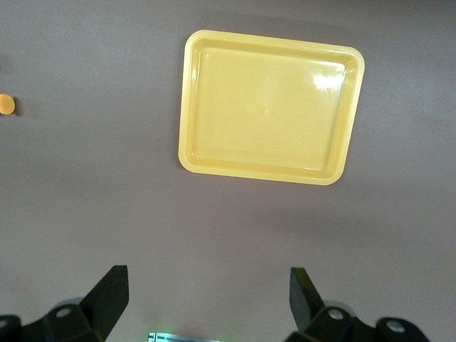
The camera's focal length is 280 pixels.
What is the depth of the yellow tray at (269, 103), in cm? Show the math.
Physical size ≈ 33.2 cm
Opposite edges: (181, 99), (354, 117)
Apparent size = √((354 − 181)² + (117 − 99)²) = 174 px
Distance from the camera = focal length × physical size / apparent size = 280 × 33.2 / 174 = 53.4 cm
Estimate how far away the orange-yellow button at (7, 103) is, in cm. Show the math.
Physical size ≈ 3.8 cm
Opposite edges: (7, 94), (7, 114)
Apparent size = 114 − 94 = 20 px
Distance from the camera = focal length × physical size / apparent size = 280 × 3.8 / 20 = 53.2 cm
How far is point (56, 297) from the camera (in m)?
0.66
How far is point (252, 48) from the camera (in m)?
0.52
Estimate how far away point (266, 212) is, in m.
0.61
